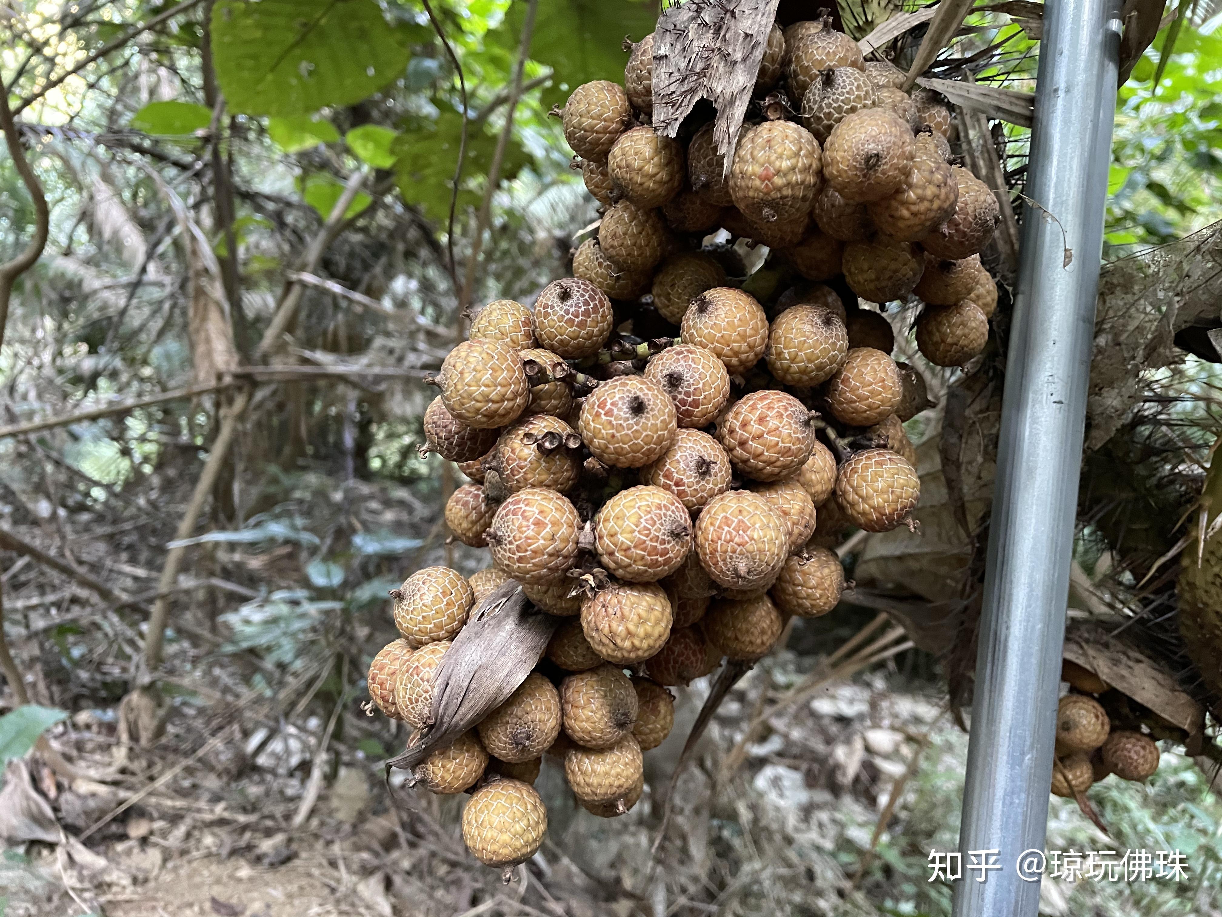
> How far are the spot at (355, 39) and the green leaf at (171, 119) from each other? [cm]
My estimate is 14.9 centimeters.
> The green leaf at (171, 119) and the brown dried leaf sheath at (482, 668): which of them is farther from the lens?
The green leaf is the farther one.
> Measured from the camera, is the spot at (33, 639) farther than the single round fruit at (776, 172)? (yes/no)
Yes.
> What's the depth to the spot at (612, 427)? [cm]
It's about 19.6 centimeters away.
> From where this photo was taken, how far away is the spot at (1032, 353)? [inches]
About 8.8 inches.
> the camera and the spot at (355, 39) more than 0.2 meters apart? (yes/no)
Yes.
